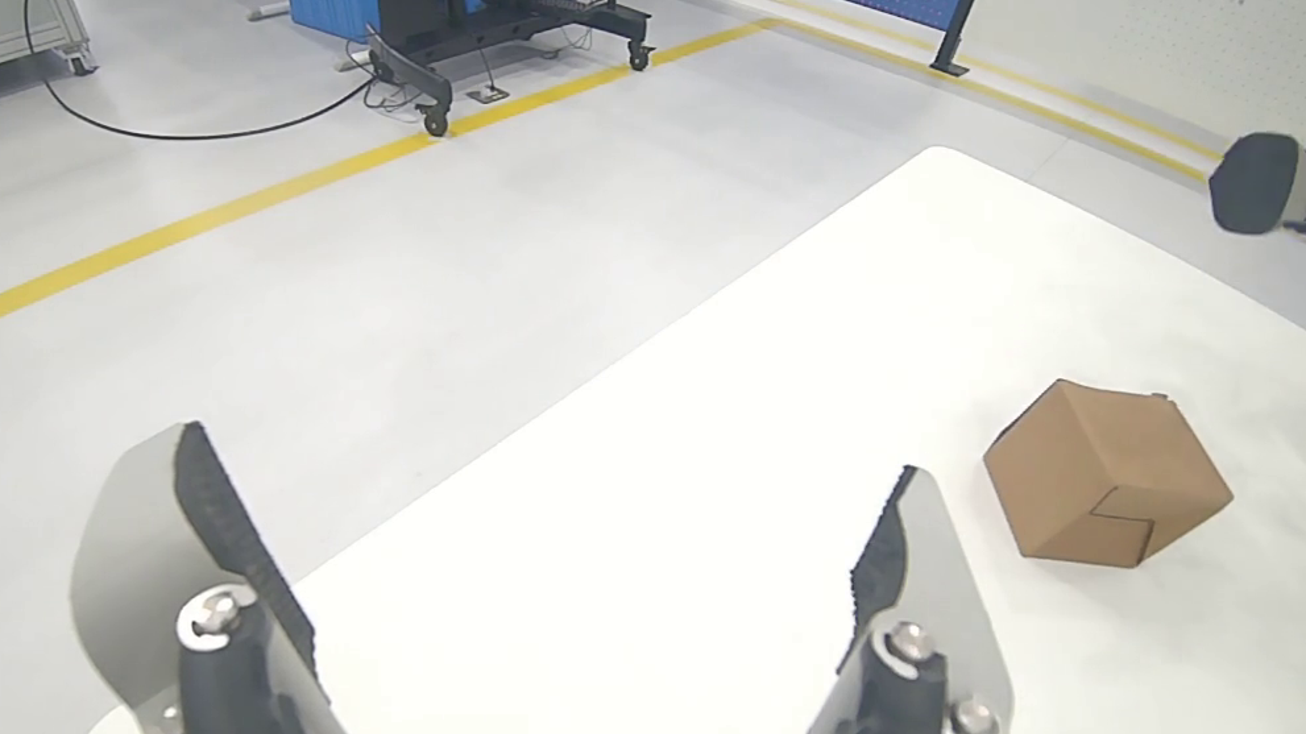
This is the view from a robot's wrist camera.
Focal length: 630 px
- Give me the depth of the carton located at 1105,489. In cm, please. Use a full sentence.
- Seen from the camera, the carton located at 1105,489 lies at a depth of 33.6 centimetres.
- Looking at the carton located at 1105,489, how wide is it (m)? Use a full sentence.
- The carton located at 1105,489 is roughly 0.121 metres across.
